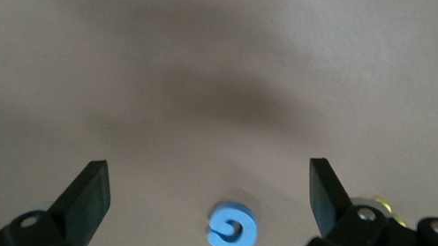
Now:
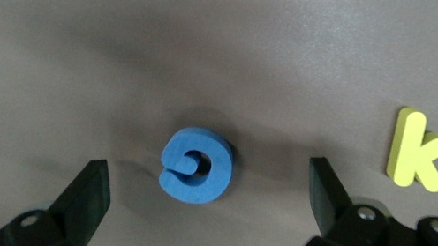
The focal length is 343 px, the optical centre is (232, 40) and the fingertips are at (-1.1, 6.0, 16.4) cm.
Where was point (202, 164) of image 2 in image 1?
[237, 229]
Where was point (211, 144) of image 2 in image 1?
[243, 216]
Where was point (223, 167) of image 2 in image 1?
[251, 232]
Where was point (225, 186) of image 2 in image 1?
[252, 245]
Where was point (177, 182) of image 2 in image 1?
[219, 239]
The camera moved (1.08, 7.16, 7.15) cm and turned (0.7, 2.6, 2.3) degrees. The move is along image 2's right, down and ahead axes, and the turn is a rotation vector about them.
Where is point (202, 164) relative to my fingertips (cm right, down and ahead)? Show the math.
In image 1: (237, 229)
Lens distortion: small
With the camera's turn undone = (237, 229) rotated by (-0.7, -2.6, -2.3) degrees = (229, 234)
Shift in y = 234 - 164 = 70 px
Pixels from centre = 234 - 40 = 194 px
Depth = (focal length × move down - pixels from centre × move ahead) / shift = (343 × 7.16 - 194 × 7.15) / 70 = (2455.88 - 1387.1) / 70 = 1068.78 / 70 = 15.3 cm
Right of the camera = (x - centre x) × depth / focal length = (202 - 232) × 15.3 / 343 = -1.3 cm
Down from the camera = (y - centre y) × depth / focal length = (164 - 40) × 15.3 / 343 = 5.5 cm
Offset = (right, down, depth) - fingertips = (-1.3, 5.5, 15.3) - (-1.1, 6.0, 16.4) = (-0.2, -0.5, -1.1) cm
Would the fingertips close on that exact spot? yes
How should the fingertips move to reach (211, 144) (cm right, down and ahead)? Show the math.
In image 1: (243, 216)
Lens distortion: small
With the camera's turn undone = (243, 216) rotated by (-0.7, -2.6, -2.3) degrees = (235, 221)
Shift in y = 221 - 144 = 77 px
Pixels from centre = 221 - 40 = 181 px
Depth = (focal length × move down - pixels from centre × move ahead) / shift = (343 × 7.16 - 181 × 7.15) / 77 = (2455.88 - 1294.15) / 77 = 1161.73 / 77 = 15.1 cm
Right of the camera = (x - centre x) × depth / focal length = (211 - 232) × 15.1 / 343 = -0.9 cm
Down from the camera = (y - centre y) × depth / focal length = (144 - 40) × 15.1 / 343 = 4.6 cm
Offset = (right, down, depth) - fingertips = (-0.9, 4.6, 15.1) - (-1.1, 6.0, 16.4) = (0.2, -1.4, -1.3) cm
Would the fingertips close on that exact spot? maybe
